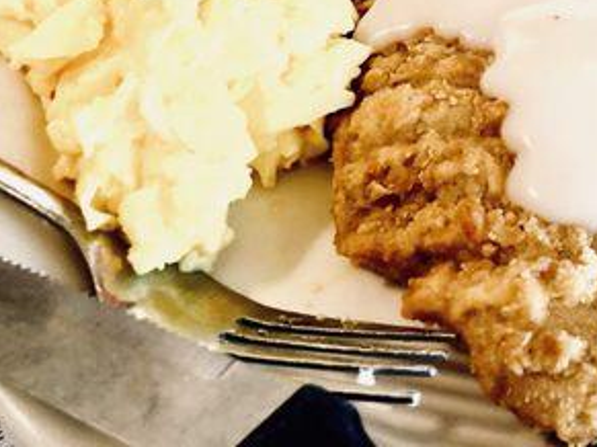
Give the depth of the scrambled egg at (181, 25) relative to the camera. I need it in m. Tell me briefly.
Roughly 0.377 m from the viewpoint.
Next, the distance between the spot at (585, 9) and the fork tine at (333, 347). I need it in m. Tell me briefly.
Straight line: 0.102 m.
What's the depth to the fork tine at (333, 347)? I need it in m. Tell me briefly.
0.335 m.
Distance, the spot at (554, 314) to the scrambled egg at (181, 25)? I need it in m. Tell me briefly.
I get 0.117 m.
Range to the spot at (554, 314)? I need it in m. Tell me briefly.
Close to 0.333 m.
What distance separates the spot at (202, 113) from the spot at (476, 298)? I need it in m. Tell me briefly.
roughly 0.083 m
